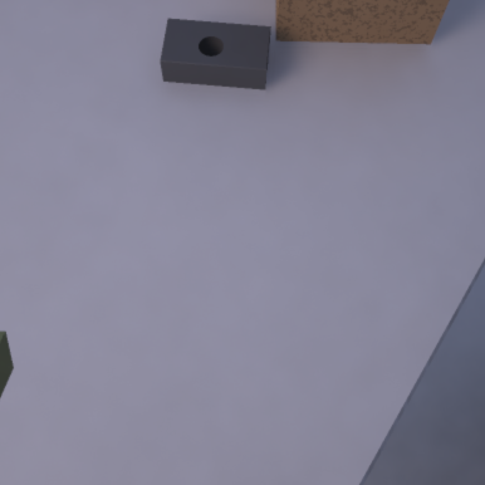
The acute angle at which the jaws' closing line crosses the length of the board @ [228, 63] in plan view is 6 deg.
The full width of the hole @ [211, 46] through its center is 0.015 meters.
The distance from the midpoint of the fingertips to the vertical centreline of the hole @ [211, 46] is 0.216 meters.
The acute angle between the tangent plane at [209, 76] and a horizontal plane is 90 deg.
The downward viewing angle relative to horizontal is 65 deg.
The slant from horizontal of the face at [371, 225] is 0 deg.
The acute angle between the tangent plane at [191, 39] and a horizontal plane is 1 deg.
